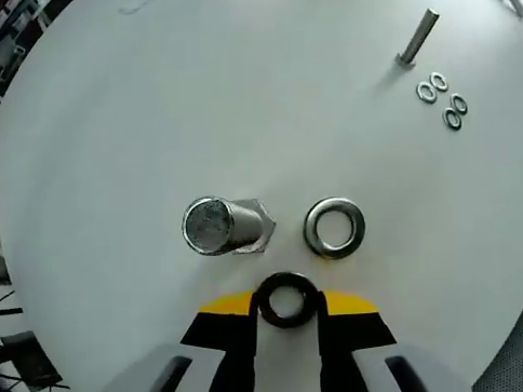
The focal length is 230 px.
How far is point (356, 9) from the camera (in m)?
0.160
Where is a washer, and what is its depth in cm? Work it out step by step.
Pixel: (342, 205)
Edges: (304, 228), (364, 228)
Size in pixels = 364 - 304 = 60 px
Actual size: about 3.5 cm
Distance from the camera = focal length * actual size / size in pixels = 230 * 3.5 / 60 = 13.4 cm
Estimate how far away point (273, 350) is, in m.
0.120
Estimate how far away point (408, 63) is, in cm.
14.1
